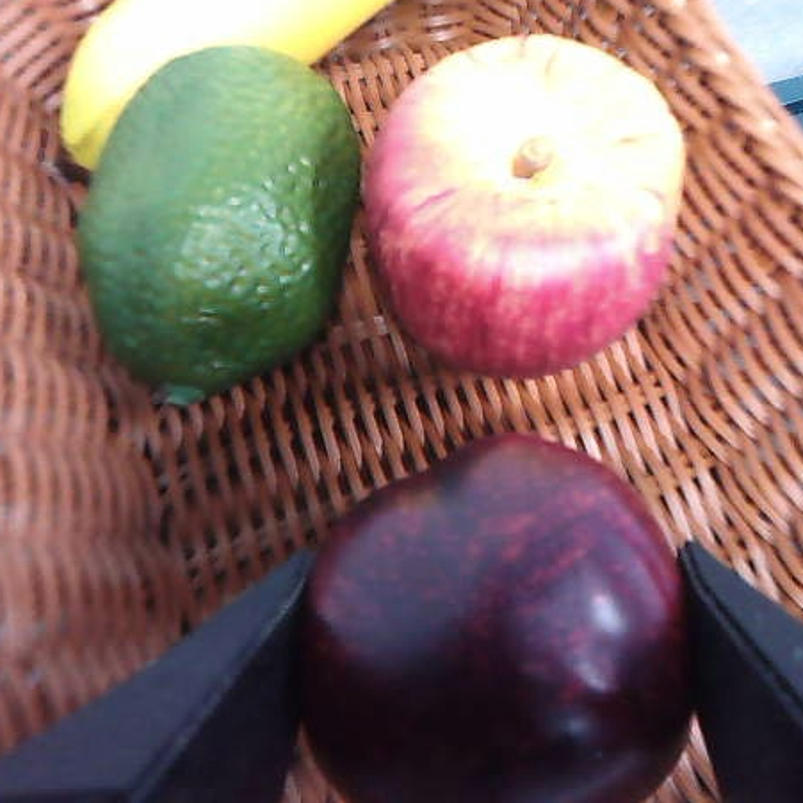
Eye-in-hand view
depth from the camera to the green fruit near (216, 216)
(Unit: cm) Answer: 16.4
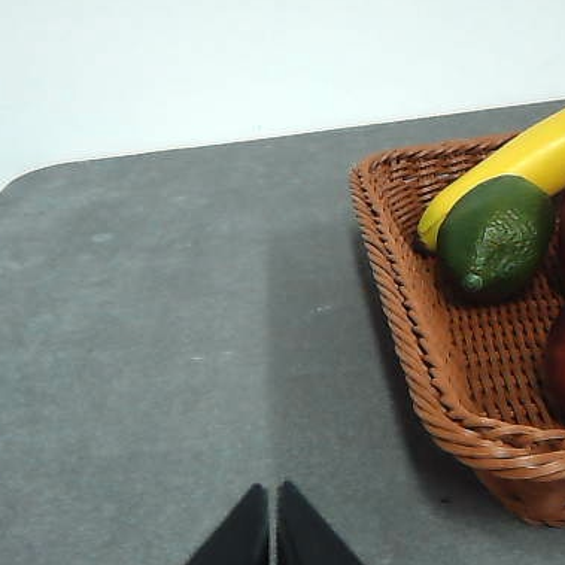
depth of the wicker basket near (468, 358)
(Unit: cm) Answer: 32.8
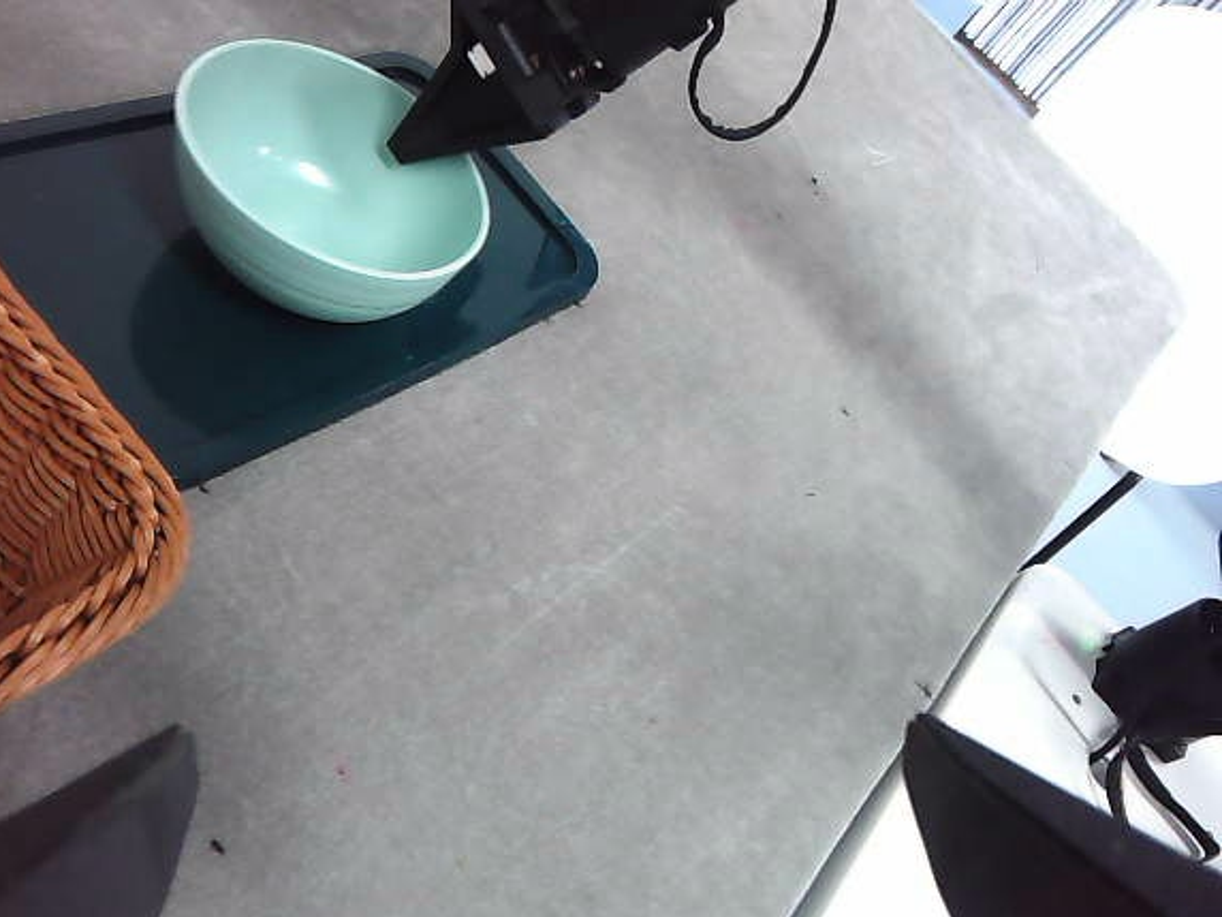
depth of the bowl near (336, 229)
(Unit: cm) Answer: 42.3
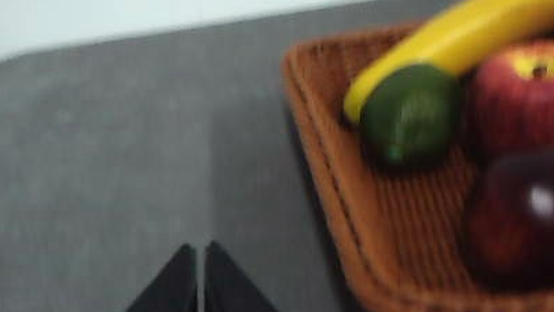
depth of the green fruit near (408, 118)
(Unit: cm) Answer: 35.2
